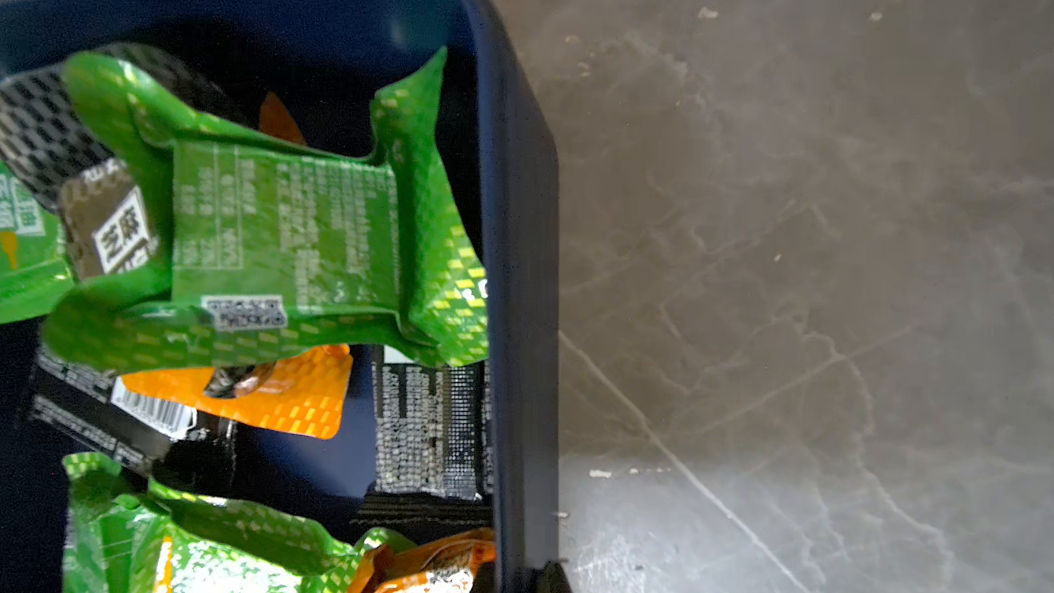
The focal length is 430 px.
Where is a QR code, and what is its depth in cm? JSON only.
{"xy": [250, 311], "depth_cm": 9.3}
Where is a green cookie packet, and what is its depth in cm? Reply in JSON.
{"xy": [181, 564], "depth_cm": 13.0}
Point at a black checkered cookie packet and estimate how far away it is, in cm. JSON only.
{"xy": [20, 111], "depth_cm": 9.9}
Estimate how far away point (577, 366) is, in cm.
12.4
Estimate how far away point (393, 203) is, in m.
0.100
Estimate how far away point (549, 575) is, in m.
0.080
